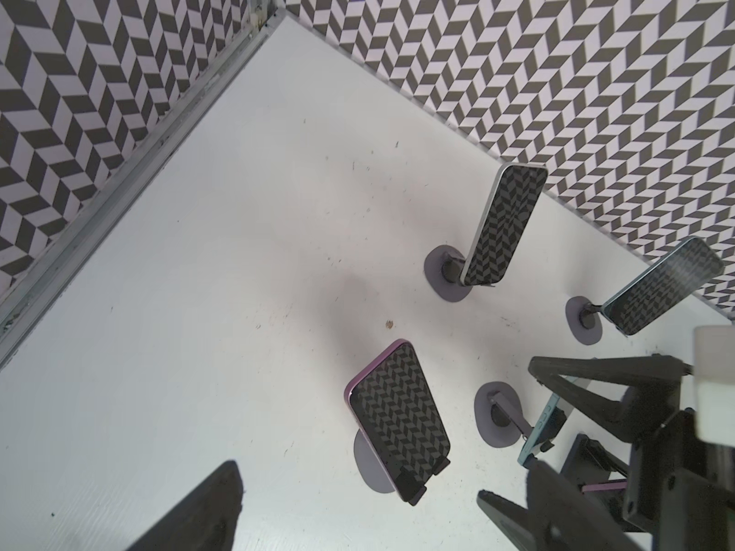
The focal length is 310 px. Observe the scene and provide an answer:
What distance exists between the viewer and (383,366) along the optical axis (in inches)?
9.57

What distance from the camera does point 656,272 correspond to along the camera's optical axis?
0.426 meters

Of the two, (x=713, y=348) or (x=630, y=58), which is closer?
(x=713, y=348)

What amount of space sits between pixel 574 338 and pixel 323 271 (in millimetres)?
431

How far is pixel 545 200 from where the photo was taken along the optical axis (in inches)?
23.63

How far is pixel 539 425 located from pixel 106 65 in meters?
0.584

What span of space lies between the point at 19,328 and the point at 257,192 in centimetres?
26.6

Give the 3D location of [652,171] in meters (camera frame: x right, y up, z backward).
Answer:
(0.501, 0.172, -0.539)

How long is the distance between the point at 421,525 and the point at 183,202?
45.1 centimetres

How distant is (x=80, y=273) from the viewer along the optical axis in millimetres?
326

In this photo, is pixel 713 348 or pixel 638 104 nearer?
pixel 713 348

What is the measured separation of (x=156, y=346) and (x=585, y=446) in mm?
578

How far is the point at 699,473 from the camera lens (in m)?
0.142

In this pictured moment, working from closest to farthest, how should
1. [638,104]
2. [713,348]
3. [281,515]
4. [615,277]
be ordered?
[713,348]
[281,515]
[638,104]
[615,277]

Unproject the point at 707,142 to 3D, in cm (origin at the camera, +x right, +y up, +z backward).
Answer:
(53.0, 19.7, -47.7)

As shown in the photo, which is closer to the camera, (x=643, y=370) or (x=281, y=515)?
(x=643, y=370)

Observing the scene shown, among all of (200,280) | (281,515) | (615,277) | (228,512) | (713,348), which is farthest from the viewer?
(615,277)

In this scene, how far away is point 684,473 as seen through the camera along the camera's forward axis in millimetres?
128

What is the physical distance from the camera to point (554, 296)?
52.4 centimetres

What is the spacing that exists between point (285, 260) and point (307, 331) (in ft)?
0.292

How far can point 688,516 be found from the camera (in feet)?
0.378

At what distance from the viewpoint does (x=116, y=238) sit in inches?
13.67

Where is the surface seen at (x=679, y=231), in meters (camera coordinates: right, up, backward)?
(0.626, 0.085, -0.603)
